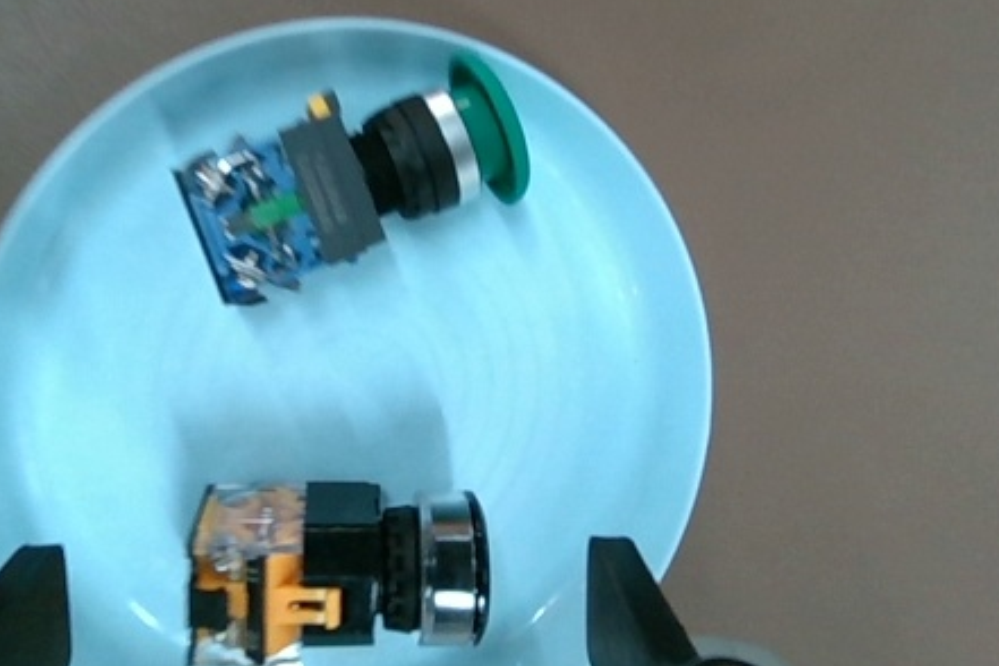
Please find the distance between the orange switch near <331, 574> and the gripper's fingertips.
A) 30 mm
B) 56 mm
A) 30 mm
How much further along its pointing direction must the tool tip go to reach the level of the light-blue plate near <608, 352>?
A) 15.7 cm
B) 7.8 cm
B) 7.8 cm
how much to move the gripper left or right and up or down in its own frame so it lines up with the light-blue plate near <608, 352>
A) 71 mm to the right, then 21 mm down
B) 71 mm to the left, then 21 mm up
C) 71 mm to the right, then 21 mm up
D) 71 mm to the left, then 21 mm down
C) 71 mm to the right, then 21 mm up
